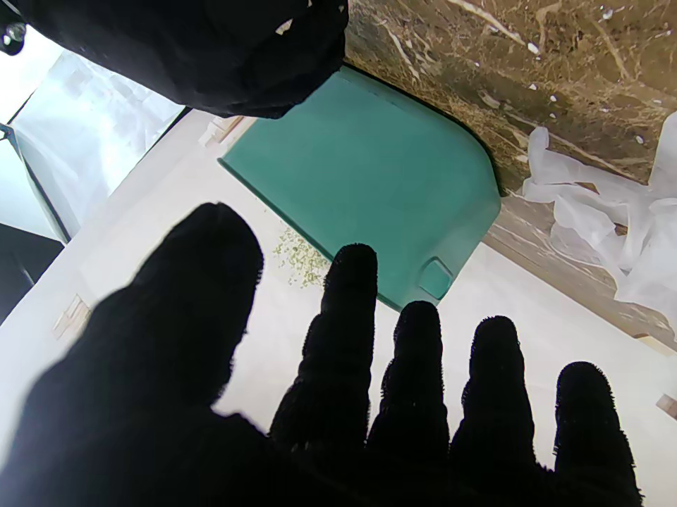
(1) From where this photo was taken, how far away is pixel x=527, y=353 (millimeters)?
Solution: 542 mm
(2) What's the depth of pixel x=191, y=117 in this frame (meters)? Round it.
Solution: 1.13 m
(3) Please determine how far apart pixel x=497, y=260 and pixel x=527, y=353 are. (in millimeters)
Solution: 157 mm
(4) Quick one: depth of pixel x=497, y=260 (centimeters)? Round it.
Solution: 62 cm
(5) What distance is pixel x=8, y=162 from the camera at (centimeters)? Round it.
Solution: 274 cm
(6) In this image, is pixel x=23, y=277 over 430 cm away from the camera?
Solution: Nope
